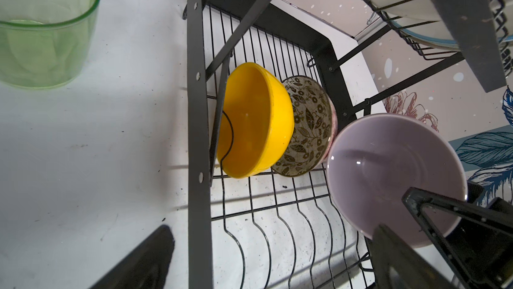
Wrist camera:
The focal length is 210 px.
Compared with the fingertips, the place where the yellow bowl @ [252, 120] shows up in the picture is higher.
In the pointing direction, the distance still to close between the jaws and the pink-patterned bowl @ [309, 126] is 194 mm.
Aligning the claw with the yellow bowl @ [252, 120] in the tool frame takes 19 mm left and 24 mm down.
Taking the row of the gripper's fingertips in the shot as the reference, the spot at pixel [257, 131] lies above it.
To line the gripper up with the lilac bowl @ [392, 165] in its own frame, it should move 134 mm right and 59 mm down.
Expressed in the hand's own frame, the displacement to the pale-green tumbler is 134 mm left, 78 mm up and 66 mm forward.
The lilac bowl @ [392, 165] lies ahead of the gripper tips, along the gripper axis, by 116 mm.
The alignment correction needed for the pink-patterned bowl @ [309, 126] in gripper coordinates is 58 mm right and 58 mm down.
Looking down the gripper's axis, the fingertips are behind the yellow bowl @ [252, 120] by 148 mm.
